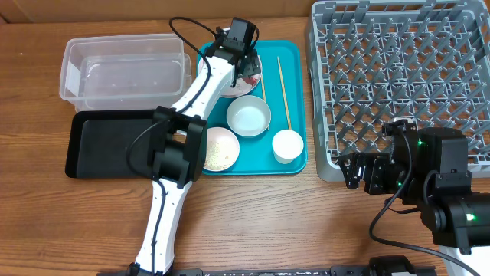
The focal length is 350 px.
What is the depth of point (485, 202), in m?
0.43
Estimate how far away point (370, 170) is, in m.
0.58
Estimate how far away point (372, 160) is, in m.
0.58
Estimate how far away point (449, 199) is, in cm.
44.0
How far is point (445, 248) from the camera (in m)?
0.45
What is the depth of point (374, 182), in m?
0.59
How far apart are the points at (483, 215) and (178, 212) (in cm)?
48.6
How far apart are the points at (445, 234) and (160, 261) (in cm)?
48.2
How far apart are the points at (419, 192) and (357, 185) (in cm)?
11.4
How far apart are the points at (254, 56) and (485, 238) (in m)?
0.66
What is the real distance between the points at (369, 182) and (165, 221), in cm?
36.7
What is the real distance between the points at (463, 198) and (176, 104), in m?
0.45
